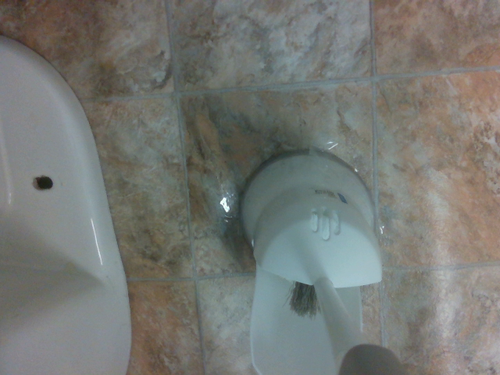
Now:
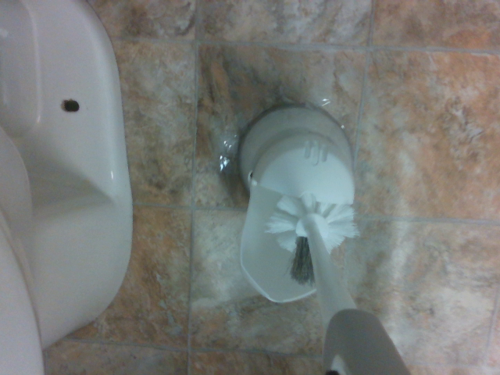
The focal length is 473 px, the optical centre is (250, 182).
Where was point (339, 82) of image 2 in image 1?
[345, 121]
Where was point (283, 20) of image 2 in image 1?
[271, 58]
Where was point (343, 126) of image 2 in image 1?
[356, 170]
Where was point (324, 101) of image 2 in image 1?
[330, 143]
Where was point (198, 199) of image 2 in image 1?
[201, 268]
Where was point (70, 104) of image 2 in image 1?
[43, 181]
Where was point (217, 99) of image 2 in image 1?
[208, 155]
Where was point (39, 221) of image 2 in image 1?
[12, 331]
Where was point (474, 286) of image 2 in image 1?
out of view
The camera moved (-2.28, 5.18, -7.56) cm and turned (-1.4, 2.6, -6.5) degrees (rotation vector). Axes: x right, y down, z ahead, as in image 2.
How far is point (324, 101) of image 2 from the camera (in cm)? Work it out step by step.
Same point in image 1: (330, 143)
Lens distortion: small
Corrected for the turn = (330, 143) rotated by (1.4, -2.6, 6.5) degrees = (313, 140)
Disparity in y = 140 - 101 = 39 px
Pixels from centre = 140 - 182 = -42 px
Depth = (focal length * move down - pixels from centre * move ahead) / disparity = (473 * 5.18 - (-42) * (-7.56)) / 39 = (2450.14 - 317.52) / 39 = 2132.62 / 39 = 54.7 cm
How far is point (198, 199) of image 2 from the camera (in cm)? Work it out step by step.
Same point in image 1: (201, 268)
Lens distortion: small
Corrected for the turn = (201, 268) rotated by (1.4, -2.6, 6.5) degrees = (171, 249)
Disparity in y = 249 - 199 = 50 px
Pixels from centre = 249 - 182 = 67 px
Depth = (focal length * move down - pixels from centre * move ahead) / disparity = (473 * 5.18 - 67 * (-7.56)) / 50 = (2450.14 - (-506.52)) / 50 = 2956.66 / 50 = 59.1 cm
